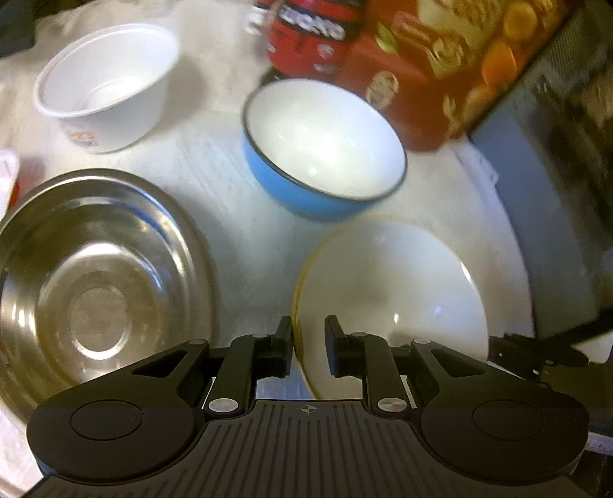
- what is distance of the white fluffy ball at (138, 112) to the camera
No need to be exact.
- No white fluffy ball in view
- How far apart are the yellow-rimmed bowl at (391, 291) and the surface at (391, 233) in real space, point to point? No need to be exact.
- 2 inches
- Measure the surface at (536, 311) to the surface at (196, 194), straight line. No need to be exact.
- 15 inches
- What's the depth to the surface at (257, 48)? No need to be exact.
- 12 inches
